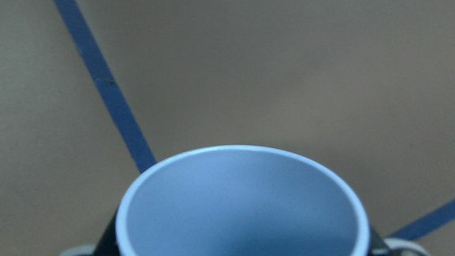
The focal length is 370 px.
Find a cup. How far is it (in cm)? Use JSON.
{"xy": [224, 205], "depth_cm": 15.9}
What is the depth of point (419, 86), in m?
0.20
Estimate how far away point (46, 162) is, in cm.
18.1
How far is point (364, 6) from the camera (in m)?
0.20
